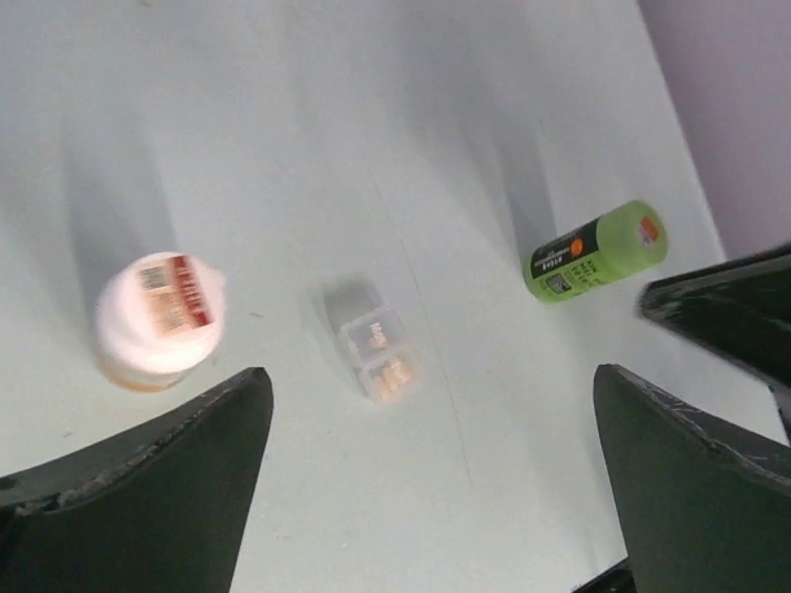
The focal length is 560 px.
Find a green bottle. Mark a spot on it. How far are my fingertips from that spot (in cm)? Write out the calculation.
Where the fingertips would meet: pixel (432, 383), depth ~ 14.9 cm
Green bottle: pixel (598, 253), depth ~ 40.4 cm
Ahead = object depth - fingertip depth = 40.4 - 14.9 = 25.5 cm
Right of the fingertips ~ 11.8 cm
Down from the fingertips ~ -6.1 cm
Distance = sqrt(ahead**2 + right**2 + down**2) = sqrt(25.5**2 + 11.8**2 + (-6.1)**2) = 28.8 cm
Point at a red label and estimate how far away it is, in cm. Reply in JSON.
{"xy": [160, 318], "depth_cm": 21.3}
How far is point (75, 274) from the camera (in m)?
0.29
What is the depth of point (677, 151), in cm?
65.8
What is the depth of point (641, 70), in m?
0.66
